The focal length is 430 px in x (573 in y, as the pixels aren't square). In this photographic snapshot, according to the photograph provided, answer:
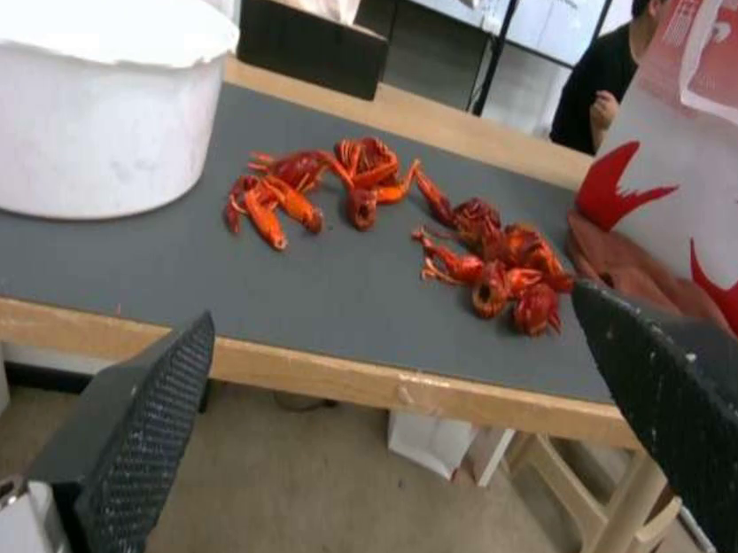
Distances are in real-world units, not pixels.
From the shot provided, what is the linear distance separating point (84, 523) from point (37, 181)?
27.3cm

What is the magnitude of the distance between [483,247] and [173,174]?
27.0 cm

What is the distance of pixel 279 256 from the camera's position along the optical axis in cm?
31.7

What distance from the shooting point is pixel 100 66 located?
9.83 inches

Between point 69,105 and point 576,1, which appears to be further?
point 576,1

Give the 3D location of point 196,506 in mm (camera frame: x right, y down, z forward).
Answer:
(-401, 400, 991)

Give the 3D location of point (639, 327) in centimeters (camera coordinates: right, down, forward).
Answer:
(5.5, 0.8, 9.0)

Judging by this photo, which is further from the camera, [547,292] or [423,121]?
[423,121]

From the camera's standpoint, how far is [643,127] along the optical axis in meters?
0.506

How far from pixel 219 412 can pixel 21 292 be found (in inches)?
37.96

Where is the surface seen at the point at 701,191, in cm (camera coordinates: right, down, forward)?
(34.9, -6.7, 46.4)

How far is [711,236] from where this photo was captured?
0.459m

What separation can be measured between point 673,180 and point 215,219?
1.583 ft

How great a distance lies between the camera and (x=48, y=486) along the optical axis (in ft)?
0.204

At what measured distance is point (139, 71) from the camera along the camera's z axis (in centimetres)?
26.2

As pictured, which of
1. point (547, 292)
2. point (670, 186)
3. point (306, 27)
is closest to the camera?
point (547, 292)

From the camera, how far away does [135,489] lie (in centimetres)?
7.5

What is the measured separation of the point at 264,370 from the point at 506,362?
0.179 meters

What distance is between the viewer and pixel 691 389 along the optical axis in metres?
0.077

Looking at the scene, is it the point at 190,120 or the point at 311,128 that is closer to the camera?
the point at 190,120

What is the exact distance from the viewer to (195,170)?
13.35 inches

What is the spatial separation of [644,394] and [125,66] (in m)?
0.287

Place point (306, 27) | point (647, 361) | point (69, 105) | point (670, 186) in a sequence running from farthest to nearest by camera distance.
point (306, 27), point (670, 186), point (69, 105), point (647, 361)
